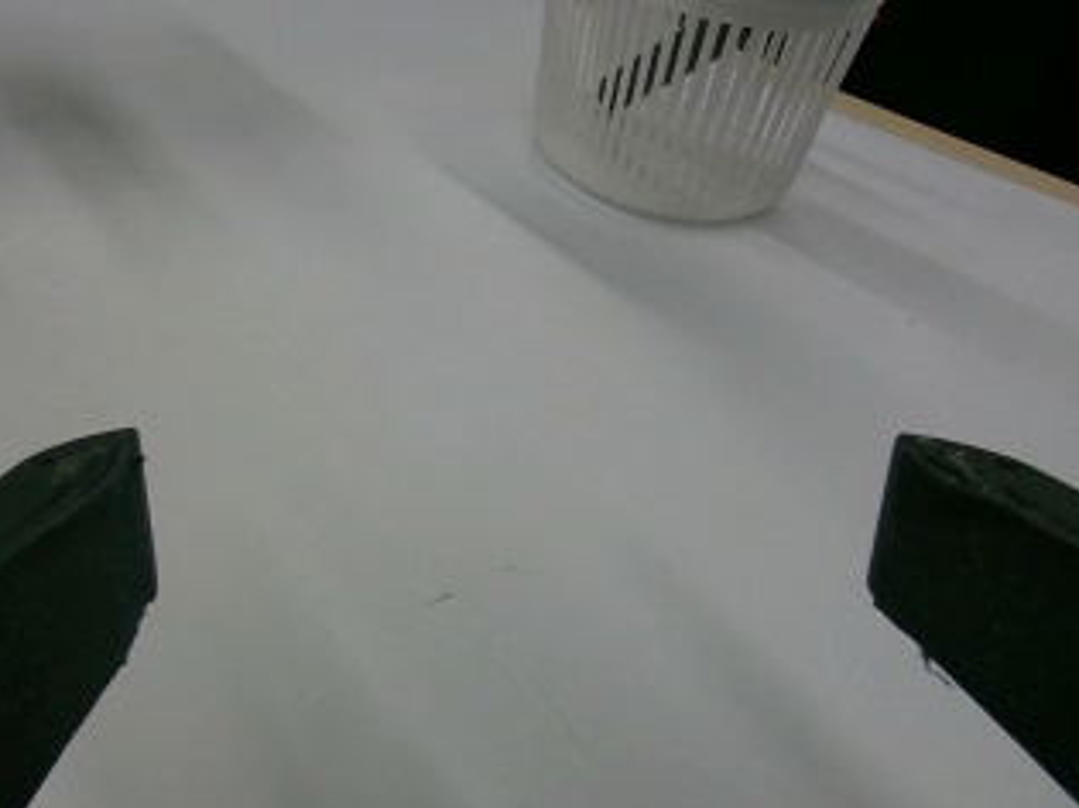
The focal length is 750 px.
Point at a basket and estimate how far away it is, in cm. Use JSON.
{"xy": [686, 83], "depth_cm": 27.9}
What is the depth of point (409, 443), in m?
0.22
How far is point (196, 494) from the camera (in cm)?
19.8
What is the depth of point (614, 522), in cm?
20.1
